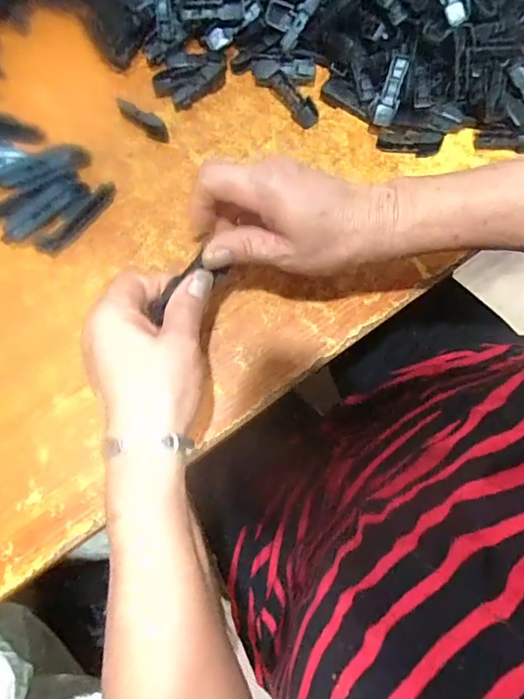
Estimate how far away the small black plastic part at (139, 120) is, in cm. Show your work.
Edge pixels: (117, 99), (169, 139)
Actual size ~ 5.4 cm
Size in the image = sqrt((169 - 117)**2 + (139 - 99)**2) = 66 px
Focal length ~ 490 px
Depth = focal length * actual size / size in the image = 490 * 5.4 / 66 = 40.1 cm
